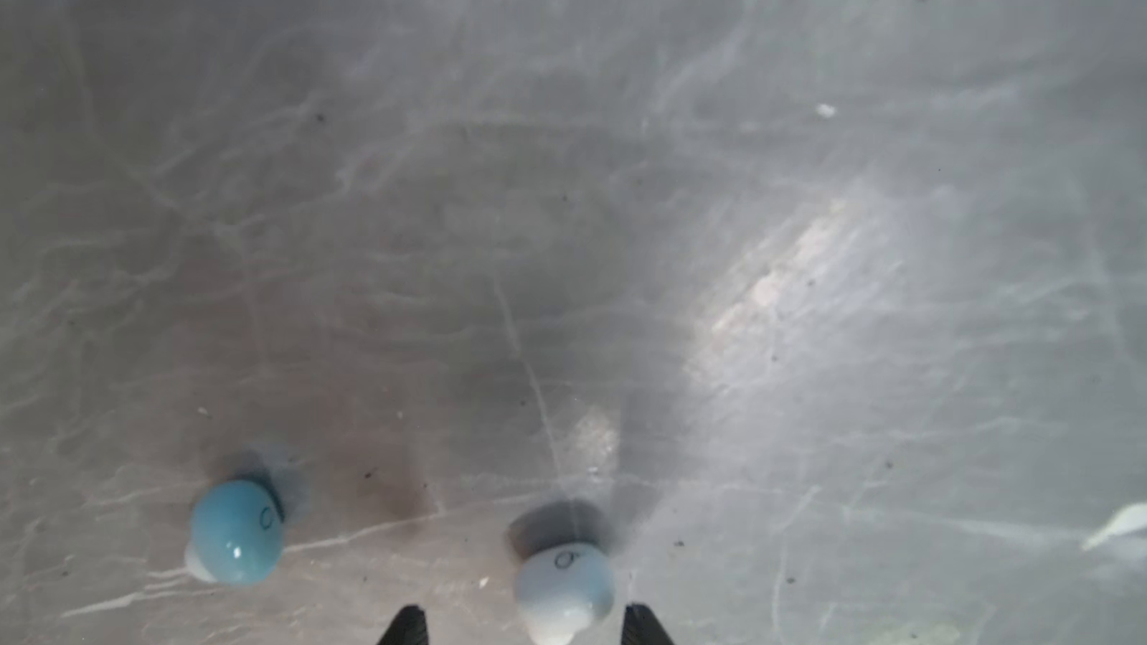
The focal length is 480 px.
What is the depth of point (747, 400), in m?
0.086
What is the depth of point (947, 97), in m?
0.063
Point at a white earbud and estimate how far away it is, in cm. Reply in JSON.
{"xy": [566, 590], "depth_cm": 9.7}
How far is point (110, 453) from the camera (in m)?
0.106
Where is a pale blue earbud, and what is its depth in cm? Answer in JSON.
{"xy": [236, 516], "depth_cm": 9.6}
